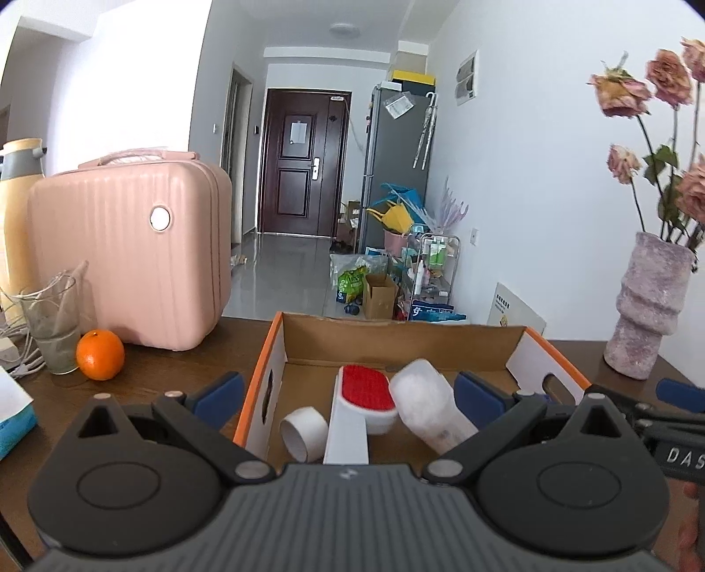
Input: Find the depth of the spot at pixel column 427, row 185.
1. 389 cm
2. 273 cm
Output: 2. 273 cm
Input: How far off is the spot at pixel column 159, row 372 from whoever took this picture?
1. 52 cm
2. 34 cm
3. 22 cm
4. 81 cm
Output: 2. 34 cm
Input: Taking depth into account, what's the distance between the spot at pixel column 427, row 185 and the spot at pixel column 457, row 262?
1. 188 cm
2. 110 cm
Output: 2. 110 cm
Input: Guess how far the spot at pixel column 530, row 309 is from the lens.
1. 12 cm
2. 25 cm
3. 111 cm
4. 52 cm
Output: 3. 111 cm
Input: Can you tell how far the spot at pixel column 457, row 262 is from the camera?
1. 85 cm
2. 291 cm
3. 128 cm
4. 193 cm
Output: 4. 193 cm
Input: Given 30 cm, is the spot at pixel column 584, row 335 nearer the camera than that?
1. No
2. Yes
Output: 1. No
